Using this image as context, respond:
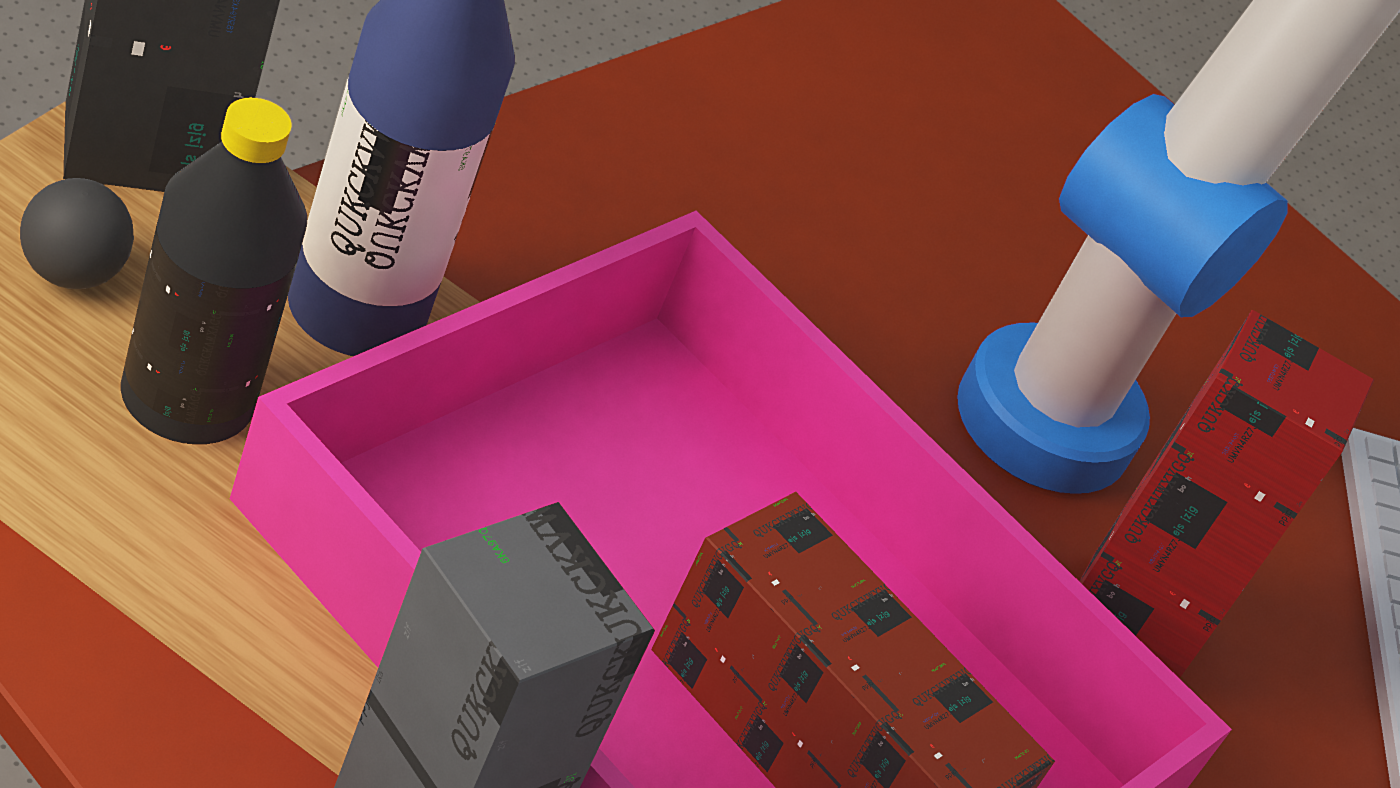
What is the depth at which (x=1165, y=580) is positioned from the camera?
4.466ft

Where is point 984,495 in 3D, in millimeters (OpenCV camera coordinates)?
(146, 52, 1352)

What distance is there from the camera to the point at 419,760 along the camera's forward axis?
110.4 cm

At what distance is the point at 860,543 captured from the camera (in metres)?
1.40

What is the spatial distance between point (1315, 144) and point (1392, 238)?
0.579 ft

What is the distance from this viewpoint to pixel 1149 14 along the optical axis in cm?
355.0

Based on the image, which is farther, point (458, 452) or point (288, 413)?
point (458, 452)

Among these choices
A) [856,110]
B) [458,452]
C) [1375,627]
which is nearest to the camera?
[458,452]

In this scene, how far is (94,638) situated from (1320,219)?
2409 mm

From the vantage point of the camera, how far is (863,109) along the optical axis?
167.3 centimetres

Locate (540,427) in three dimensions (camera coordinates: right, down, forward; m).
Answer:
(-0.084, 0.018, 1.389)

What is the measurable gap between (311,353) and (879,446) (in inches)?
11.89

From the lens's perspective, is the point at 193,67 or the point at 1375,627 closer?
the point at 193,67

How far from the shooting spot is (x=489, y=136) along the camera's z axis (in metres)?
1.31

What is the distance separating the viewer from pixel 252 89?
1381mm

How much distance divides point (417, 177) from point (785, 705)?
1.036 ft

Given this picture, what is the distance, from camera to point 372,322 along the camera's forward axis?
1.37 meters

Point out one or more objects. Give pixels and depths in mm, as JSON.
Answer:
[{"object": "box", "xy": [1225, 488], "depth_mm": 1312}]
